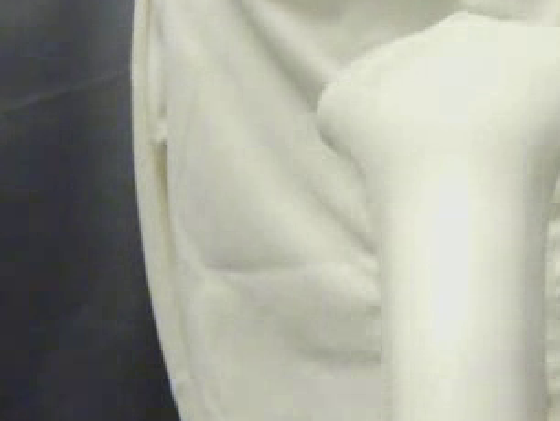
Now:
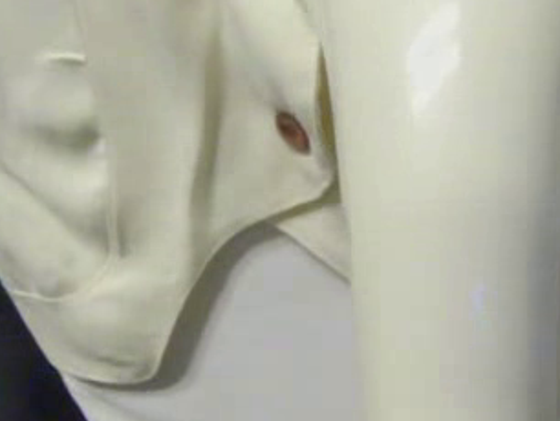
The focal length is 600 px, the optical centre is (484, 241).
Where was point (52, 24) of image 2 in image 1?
[381, 407]
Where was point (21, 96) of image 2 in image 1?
out of view
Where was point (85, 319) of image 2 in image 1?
out of view
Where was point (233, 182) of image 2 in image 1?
out of view
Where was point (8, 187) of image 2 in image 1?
out of view
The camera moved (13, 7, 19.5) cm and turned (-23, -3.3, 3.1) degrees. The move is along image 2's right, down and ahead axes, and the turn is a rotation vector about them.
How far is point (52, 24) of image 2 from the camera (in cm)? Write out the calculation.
Match in image 1: (381, 407)
Lens distortion: too large to triangulate
Depth ≈ 17.5 cm
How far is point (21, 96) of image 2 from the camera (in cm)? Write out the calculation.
Match in image 1: out of view, so can't triangulate
Depth ≈ 19.5 cm
